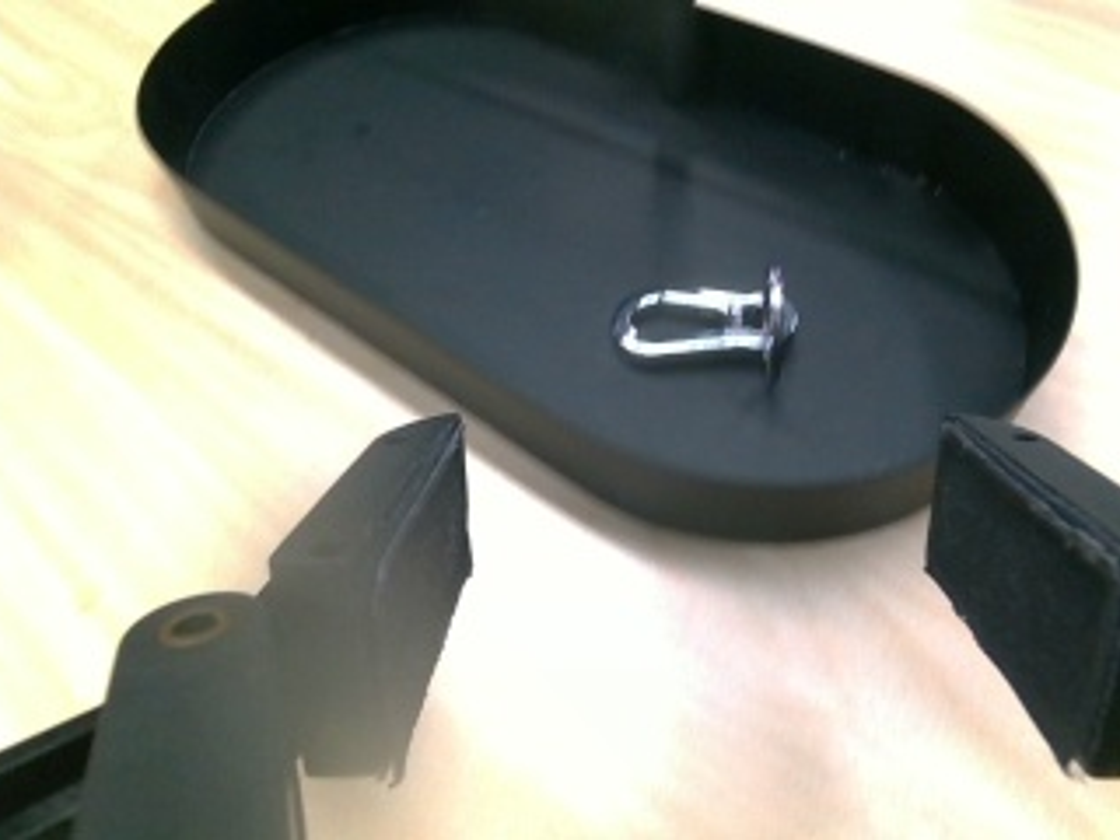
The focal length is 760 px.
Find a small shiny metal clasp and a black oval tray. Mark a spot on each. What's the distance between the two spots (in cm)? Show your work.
Small shiny metal clasp: at (754, 316), depth ≈ 20.8 cm
Black oval tray: at (481, 166), depth ≈ 25.6 cm
Offset across the image ≈ 10.2 cm
Depth offset = 25.6 - 20.8 = 4.8 cm
Straight-line distance = √(offset across the image² + depth offset²) = √(10.2² + 4.8²) = 11.3 cm
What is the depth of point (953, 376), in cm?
19.8
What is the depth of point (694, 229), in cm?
23.4
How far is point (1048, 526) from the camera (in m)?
0.08
